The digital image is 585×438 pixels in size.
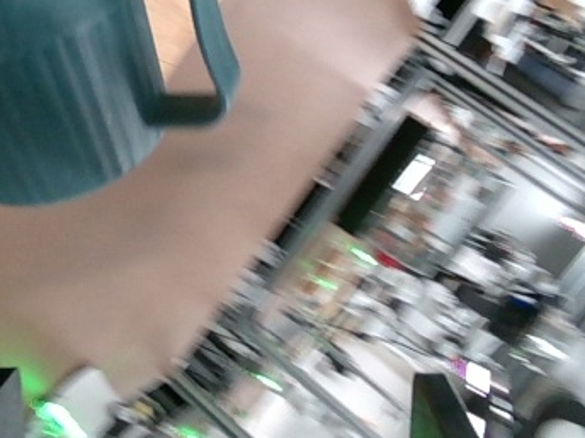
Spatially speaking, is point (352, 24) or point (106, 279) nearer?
point (106, 279)

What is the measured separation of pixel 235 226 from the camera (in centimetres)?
149.5

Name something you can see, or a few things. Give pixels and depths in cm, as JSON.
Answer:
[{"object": "cup", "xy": [19, 19], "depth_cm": 16.4}]

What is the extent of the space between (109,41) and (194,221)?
1.064 metres

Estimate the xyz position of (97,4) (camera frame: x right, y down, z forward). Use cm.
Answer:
(-5.4, -5.9, 17.4)

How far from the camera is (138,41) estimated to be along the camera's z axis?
19.6cm

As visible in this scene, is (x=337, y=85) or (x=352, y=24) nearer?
(x=352, y=24)

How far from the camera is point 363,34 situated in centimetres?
133.8

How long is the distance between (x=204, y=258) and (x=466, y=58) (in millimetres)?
845

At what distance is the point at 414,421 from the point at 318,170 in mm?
1683

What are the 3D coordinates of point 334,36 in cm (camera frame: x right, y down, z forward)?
(7.7, -34.1, 120.6)

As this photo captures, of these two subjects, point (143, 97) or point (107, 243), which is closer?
point (143, 97)

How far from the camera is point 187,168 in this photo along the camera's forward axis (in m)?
1.041

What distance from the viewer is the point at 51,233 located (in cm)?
81.3

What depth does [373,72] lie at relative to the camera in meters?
1.618

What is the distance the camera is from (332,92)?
143.4 centimetres

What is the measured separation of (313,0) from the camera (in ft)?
3.325

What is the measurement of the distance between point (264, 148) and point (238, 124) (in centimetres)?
20.7
